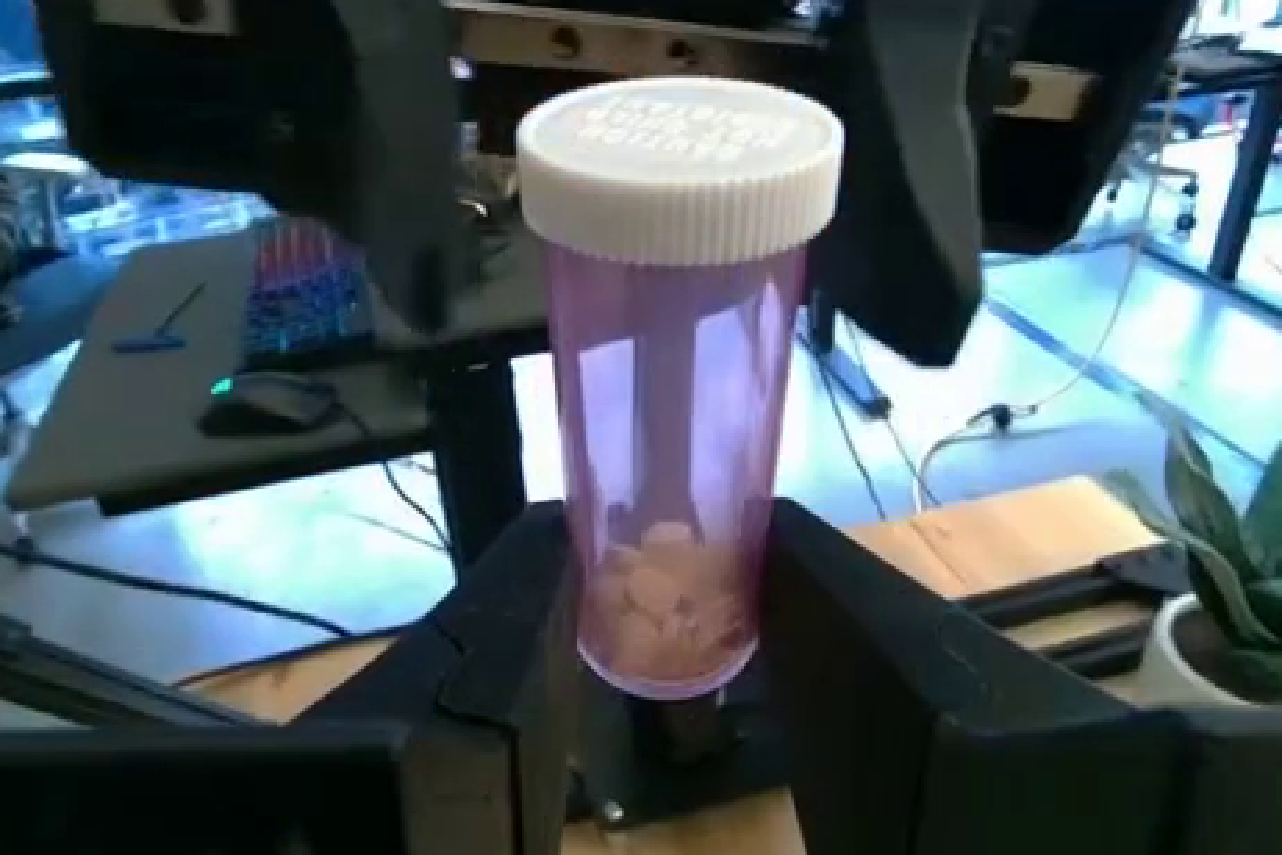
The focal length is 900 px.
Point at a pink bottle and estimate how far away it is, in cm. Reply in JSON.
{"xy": [672, 165], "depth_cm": 7.2}
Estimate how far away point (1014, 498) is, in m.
0.71
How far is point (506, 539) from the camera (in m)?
0.09
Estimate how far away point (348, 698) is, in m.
0.06
